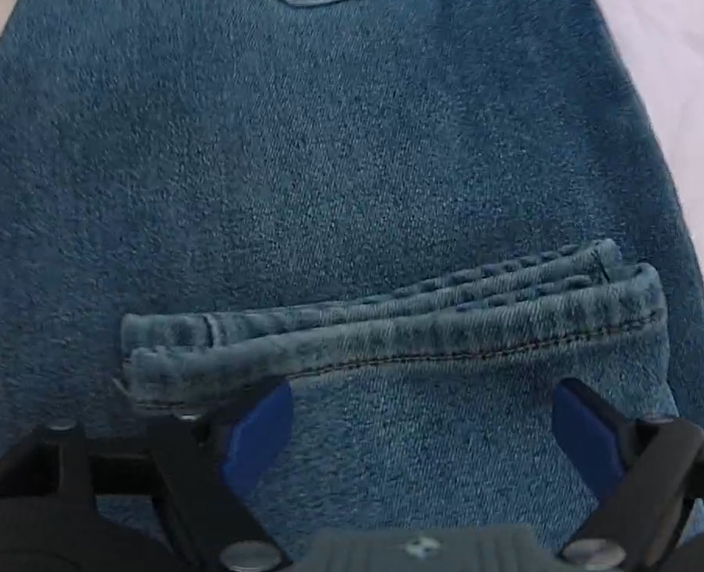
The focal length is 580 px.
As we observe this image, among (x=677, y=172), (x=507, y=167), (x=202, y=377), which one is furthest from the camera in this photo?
(x=677, y=172)

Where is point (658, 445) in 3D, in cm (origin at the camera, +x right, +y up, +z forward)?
(4.8, -2.6, 8.0)

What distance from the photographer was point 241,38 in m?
0.162

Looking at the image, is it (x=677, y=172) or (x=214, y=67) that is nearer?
(x=214, y=67)

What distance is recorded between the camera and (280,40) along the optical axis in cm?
16.5

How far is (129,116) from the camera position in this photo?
0.153m

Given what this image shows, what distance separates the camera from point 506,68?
6.87 inches

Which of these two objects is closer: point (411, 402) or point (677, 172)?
point (411, 402)

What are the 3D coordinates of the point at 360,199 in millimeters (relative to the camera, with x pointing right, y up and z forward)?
(2, 24, 161)

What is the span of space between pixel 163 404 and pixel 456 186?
0.102 meters

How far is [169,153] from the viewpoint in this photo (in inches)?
6.09

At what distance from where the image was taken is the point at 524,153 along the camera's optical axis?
170mm

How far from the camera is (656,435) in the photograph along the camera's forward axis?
8.6 centimetres

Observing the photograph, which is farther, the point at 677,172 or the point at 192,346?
the point at 677,172

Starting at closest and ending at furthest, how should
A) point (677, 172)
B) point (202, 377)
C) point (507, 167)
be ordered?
1. point (202, 377)
2. point (507, 167)
3. point (677, 172)

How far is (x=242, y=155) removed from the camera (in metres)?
0.158

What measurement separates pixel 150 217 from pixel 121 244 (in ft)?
0.037

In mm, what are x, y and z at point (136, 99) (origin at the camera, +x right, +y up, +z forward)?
(-64, 52, 153)

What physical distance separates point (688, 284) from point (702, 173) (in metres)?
0.084

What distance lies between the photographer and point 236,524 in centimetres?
6.7

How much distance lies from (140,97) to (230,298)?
64 millimetres

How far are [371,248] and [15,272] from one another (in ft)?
0.336

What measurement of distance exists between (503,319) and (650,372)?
0.167 ft
